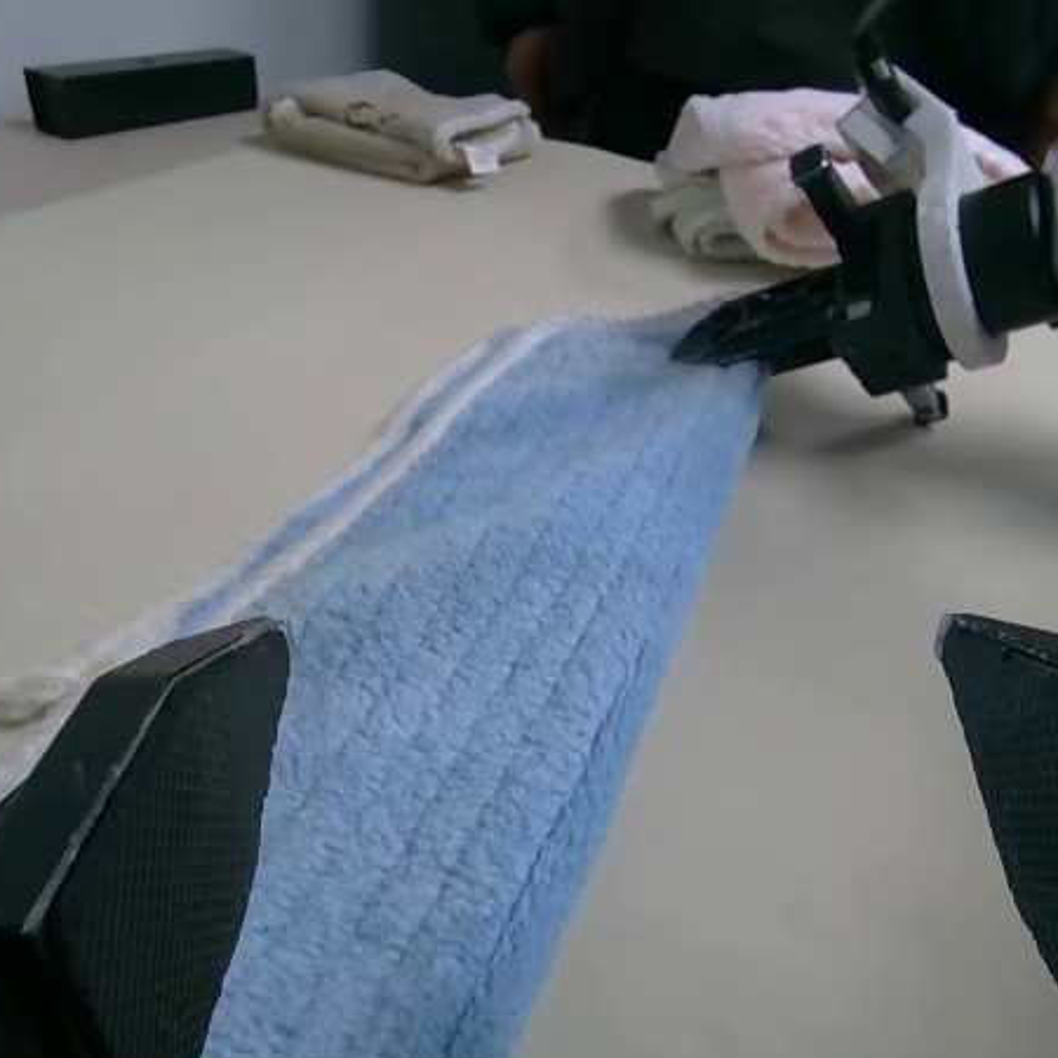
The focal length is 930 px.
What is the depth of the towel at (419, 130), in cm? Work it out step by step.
True size ~ 17.6 cm
Opposite edges: (273, 99), (528, 154)
Size in the image = sqrt((528 - 273)**2 + (154 - 99)**2) = 261 px
Depth = focal length * true size / size in the image = 930 * 17.6 / 261 = 62.7 cm
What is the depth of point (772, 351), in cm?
34.1
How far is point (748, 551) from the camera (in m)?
0.273
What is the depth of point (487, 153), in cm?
58.4
